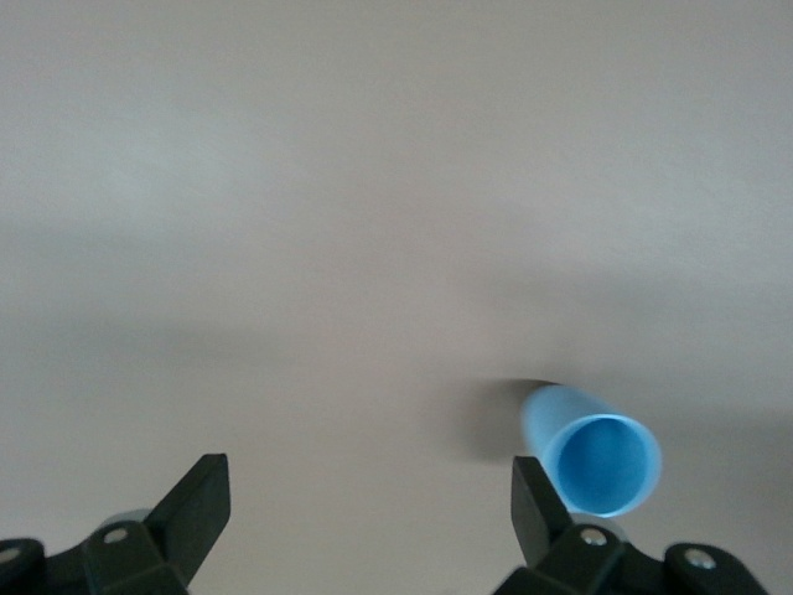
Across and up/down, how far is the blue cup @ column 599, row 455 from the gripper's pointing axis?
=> right 6.7 inches, down 3.2 inches
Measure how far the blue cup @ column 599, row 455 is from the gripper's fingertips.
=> 11.4 inches
